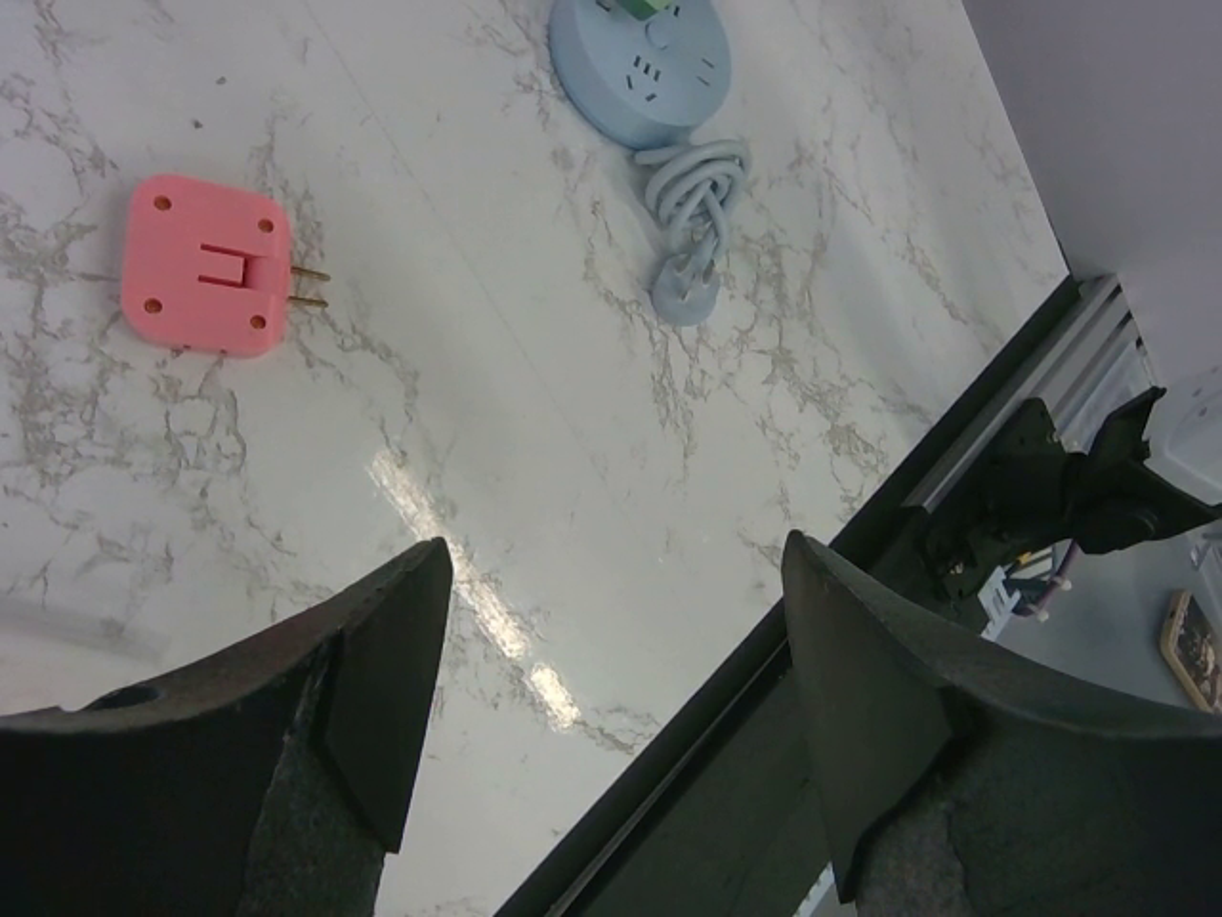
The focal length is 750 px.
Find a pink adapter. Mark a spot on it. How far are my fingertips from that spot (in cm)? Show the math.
Where the fingertips would meet: pixel (613, 554), depth ≈ 14.9 cm
Pink adapter: pixel (210, 272), depth ≈ 28.7 cm
Ahead = object depth - fingertip depth = 28.7 - 14.9 = 13.8 cm
Right of the fingertips ≈ -15.8 cm
Down from the fingertips ≈ -9.2 cm
Total distance = √(ahead² + right² + down²) = √(13.8² + (-15.8)² + (-9.2)²) = 22.9 cm
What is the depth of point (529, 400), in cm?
37.4
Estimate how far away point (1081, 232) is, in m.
0.71
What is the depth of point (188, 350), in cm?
29.5
